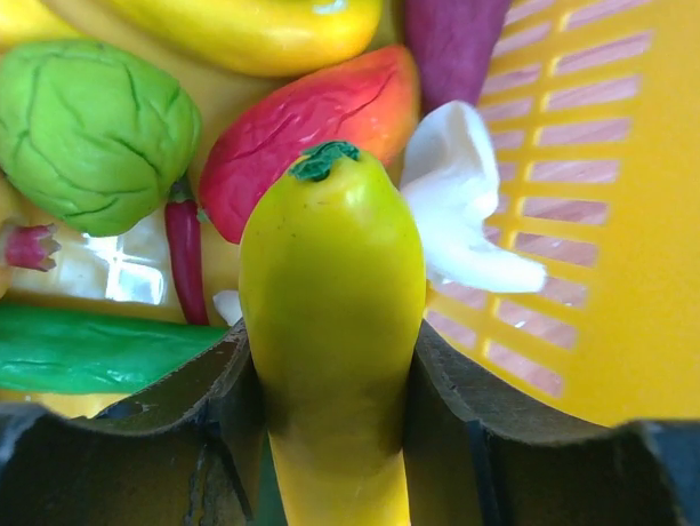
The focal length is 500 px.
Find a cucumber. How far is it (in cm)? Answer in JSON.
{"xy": [31, 348], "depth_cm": 19.0}
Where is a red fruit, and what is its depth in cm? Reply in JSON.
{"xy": [305, 120], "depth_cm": 19.3}
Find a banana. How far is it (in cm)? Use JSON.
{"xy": [236, 18], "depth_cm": 19.2}
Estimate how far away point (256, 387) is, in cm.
10.2
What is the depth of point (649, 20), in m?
0.166
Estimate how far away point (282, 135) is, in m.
0.192
